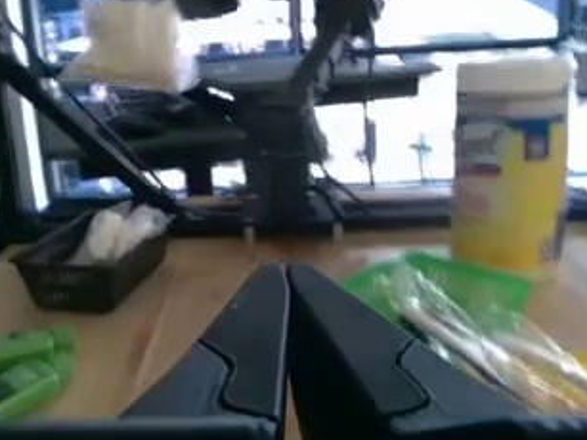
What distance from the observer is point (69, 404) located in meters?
0.440

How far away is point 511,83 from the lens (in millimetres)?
564

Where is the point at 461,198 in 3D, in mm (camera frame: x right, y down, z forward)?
(161, -23, 620)

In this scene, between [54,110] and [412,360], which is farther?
[54,110]

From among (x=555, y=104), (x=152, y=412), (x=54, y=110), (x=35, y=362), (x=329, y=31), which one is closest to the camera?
(x=152, y=412)

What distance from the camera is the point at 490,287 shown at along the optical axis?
0.503m

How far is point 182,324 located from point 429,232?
13.60 inches

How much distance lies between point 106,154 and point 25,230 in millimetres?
141

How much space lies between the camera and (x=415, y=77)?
1208 millimetres

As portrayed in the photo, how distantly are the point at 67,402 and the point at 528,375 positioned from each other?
305 millimetres

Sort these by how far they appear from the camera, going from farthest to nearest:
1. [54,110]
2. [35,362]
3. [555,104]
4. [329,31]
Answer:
[329,31], [54,110], [555,104], [35,362]

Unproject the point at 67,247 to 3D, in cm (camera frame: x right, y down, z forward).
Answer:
(-23.9, 2.9, 63.9)

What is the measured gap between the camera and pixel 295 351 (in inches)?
3.53

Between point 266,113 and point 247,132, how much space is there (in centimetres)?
3.7

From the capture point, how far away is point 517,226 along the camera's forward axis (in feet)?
1.958

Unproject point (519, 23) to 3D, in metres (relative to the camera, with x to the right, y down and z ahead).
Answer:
(1.246, -1.095, 3.508)

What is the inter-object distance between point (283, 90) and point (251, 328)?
69.9 centimetres

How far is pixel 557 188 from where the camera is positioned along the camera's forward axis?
596 mm

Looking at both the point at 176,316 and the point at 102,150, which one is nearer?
the point at 176,316

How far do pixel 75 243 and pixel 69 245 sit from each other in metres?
0.014

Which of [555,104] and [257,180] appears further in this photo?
[257,180]

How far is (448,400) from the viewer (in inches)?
2.51

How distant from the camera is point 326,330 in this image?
80mm
